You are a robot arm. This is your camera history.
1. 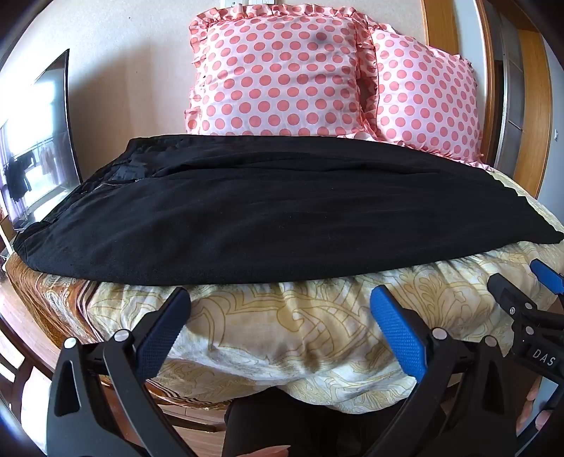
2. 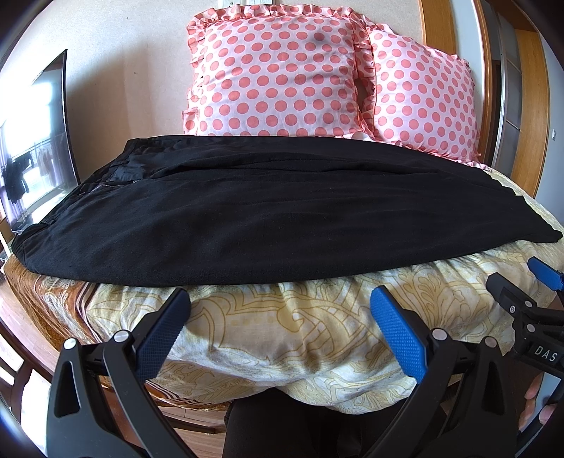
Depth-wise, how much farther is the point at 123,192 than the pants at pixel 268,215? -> 2.3 in
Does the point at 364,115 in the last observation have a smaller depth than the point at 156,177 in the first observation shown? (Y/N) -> N
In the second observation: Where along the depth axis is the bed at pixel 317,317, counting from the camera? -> 4.2 in
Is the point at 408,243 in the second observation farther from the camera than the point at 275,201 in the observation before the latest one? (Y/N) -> N
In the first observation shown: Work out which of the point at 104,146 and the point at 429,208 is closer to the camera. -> The point at 429,208
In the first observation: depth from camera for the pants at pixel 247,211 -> 7.7 in
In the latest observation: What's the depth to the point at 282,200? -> 8.6 in
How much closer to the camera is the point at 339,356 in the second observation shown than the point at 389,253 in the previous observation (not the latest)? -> 1.8 in
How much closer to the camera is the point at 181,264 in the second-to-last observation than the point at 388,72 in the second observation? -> 11.6 in
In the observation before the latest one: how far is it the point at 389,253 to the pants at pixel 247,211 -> 5.0 in
